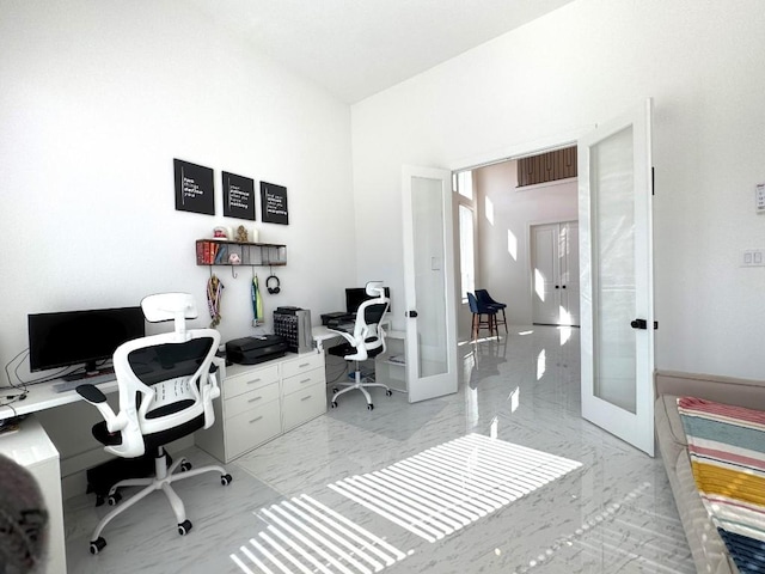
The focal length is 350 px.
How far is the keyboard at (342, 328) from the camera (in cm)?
361.1
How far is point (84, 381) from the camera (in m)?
1.968
